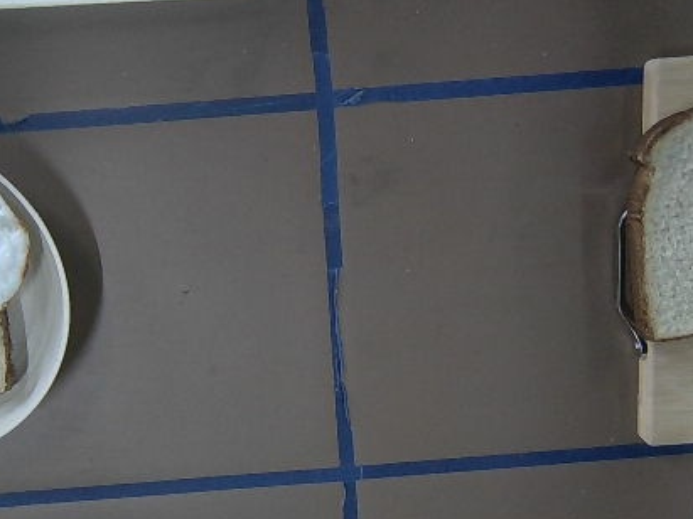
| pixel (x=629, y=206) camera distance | 467 mm |
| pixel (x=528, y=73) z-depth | 468 mm |
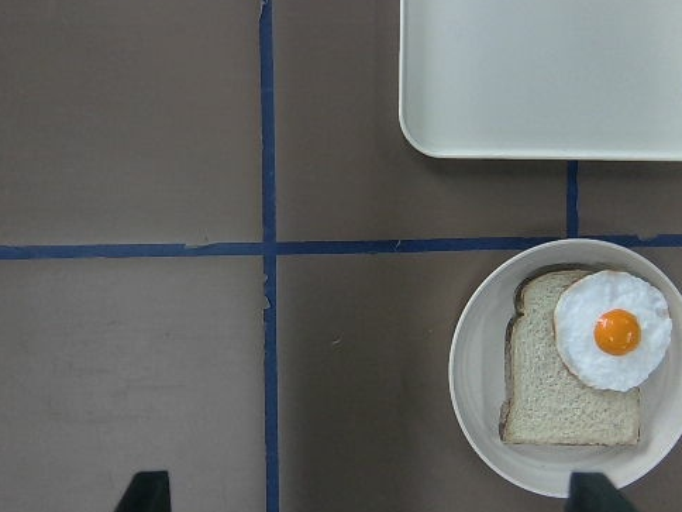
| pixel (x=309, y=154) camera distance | 503 mm |
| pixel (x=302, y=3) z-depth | 497 mm |
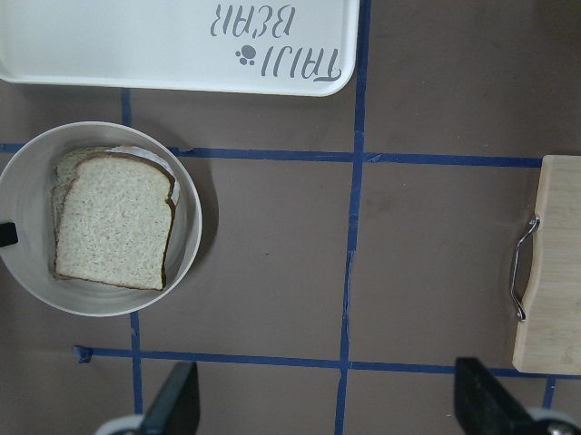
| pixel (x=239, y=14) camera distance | 419 mm |
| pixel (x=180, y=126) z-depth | 446 mm |
